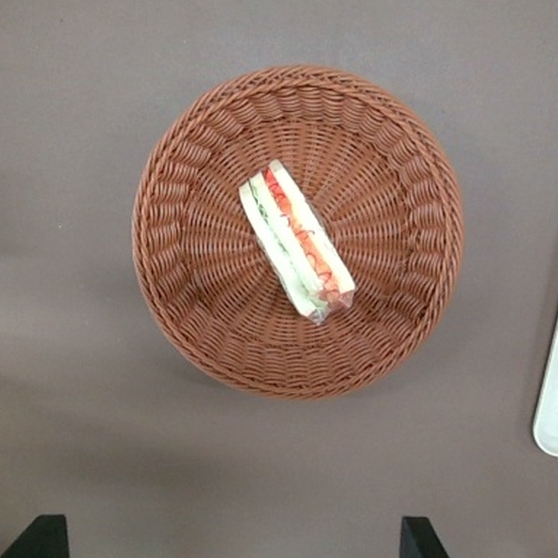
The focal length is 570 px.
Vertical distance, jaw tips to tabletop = 41.9 cm
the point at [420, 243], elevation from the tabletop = 2.2 cm
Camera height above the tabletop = 56.1 cm
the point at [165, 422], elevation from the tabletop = 0.0 cm
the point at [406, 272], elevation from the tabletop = 1.6 cm
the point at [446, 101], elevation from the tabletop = 0.0 cm
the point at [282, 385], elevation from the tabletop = 4.6 cm
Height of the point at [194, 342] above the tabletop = 4.4 cm
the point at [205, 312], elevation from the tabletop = 1.5 cm
